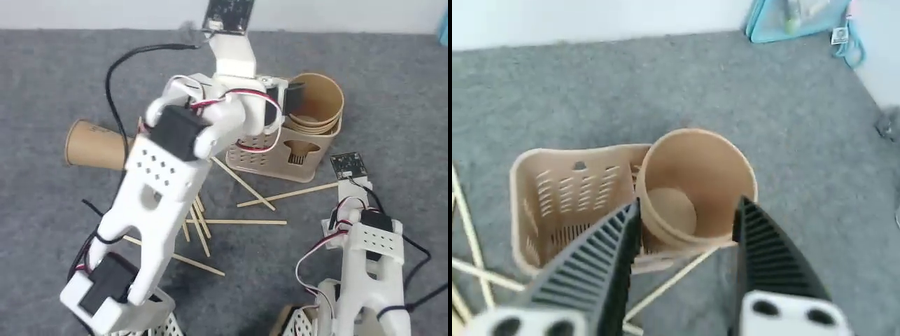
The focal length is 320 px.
In the real scene, pixel [845, 278] and pixel [840, 291] are separated by 19 mm, point to point.
Pixel [768, 118] sits 477 mm from the camera.
Of pixel [840, 291] and pixel [749, 57], the one with the larger depth is pixel [749, 57].
In this image, the depth of pixel [812, 252] is roughly 407 mm.
Pixel [845, 278] appears at a camera distance of 403 mm.
Pixel [534, 22] has a depth from the camera of 402 mm.
From the lens, pixel [793, 193] is about 435 mm away.
